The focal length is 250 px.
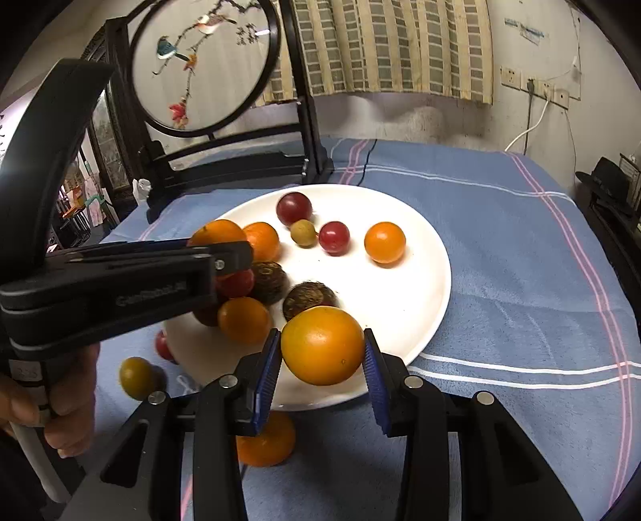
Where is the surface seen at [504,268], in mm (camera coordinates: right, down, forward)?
(185, -4, 201)

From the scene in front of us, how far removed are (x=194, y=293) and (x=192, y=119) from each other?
1.278 ft

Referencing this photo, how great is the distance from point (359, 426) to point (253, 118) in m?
1.190

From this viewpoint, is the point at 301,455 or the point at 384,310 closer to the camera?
the point at 301,455

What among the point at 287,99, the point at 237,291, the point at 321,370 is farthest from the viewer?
the point at 287,99

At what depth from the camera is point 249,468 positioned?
118mm

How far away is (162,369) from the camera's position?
17.7 centimetres

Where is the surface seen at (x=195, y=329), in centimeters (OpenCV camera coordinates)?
(-10.9, 4.9, 18.9)

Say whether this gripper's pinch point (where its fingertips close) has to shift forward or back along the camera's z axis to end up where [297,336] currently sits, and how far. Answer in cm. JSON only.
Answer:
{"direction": "back", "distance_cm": 2.3}

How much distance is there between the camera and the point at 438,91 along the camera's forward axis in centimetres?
55.4

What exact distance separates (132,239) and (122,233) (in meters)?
0.066

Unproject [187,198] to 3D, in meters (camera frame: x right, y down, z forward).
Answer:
(-0.270, -0.150, 0.427)

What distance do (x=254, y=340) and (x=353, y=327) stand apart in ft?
0.294

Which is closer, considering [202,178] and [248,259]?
[248,259]

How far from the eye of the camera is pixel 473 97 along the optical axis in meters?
0.542

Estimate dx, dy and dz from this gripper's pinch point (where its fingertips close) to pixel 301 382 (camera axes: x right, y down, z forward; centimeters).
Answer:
(-1.4, 3.6, 2.2)

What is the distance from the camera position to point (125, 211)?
1362mm

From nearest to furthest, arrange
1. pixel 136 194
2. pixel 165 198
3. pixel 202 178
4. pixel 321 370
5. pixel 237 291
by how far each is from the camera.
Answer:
pixel 321 370 → pixel 237 291 → pixel 202 178 → pixel 165 198 → pixel 136 194

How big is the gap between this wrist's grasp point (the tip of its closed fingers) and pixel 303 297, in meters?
0.056

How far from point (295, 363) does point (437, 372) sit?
108mm

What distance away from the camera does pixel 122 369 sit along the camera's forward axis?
0.144 meters

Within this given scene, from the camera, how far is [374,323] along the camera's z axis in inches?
7.21

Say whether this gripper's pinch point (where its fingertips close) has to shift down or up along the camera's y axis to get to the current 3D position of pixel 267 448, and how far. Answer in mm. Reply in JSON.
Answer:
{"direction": "down", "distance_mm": 61}

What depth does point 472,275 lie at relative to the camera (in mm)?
204

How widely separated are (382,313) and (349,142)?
0.426 meters

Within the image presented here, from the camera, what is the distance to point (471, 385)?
0.449 feet

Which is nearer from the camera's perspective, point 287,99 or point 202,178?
point 202,178
